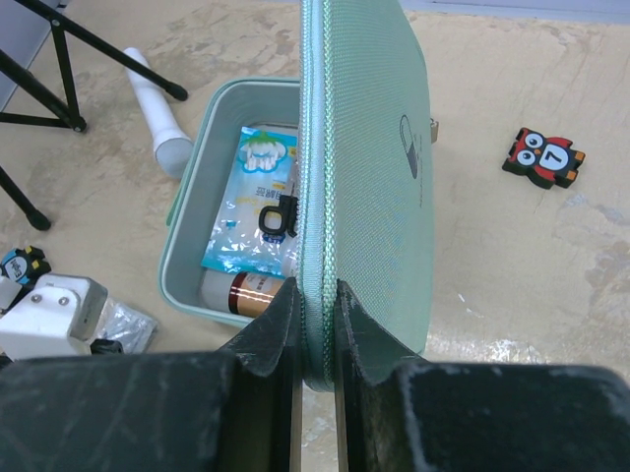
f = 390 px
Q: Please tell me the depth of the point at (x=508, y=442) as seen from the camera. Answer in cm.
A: about 2.9 cm
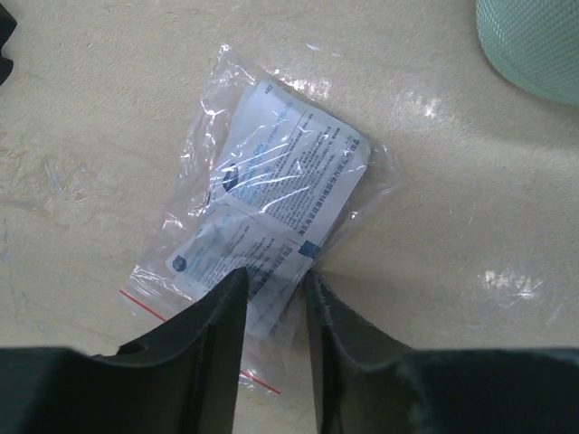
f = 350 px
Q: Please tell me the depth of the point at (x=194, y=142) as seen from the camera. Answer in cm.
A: about 15.3 cm
